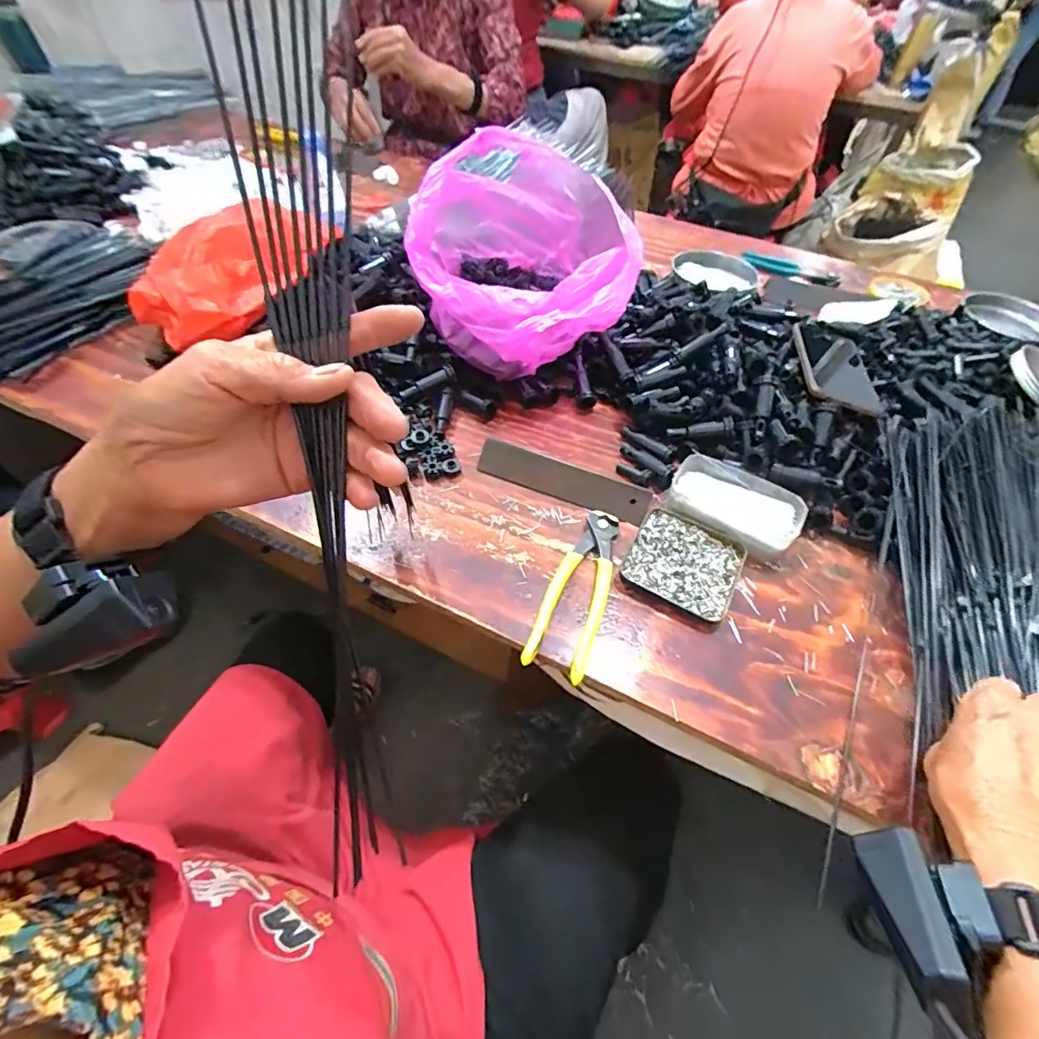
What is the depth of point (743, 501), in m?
0.485
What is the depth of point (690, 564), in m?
0.470
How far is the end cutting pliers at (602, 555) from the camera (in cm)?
45.1
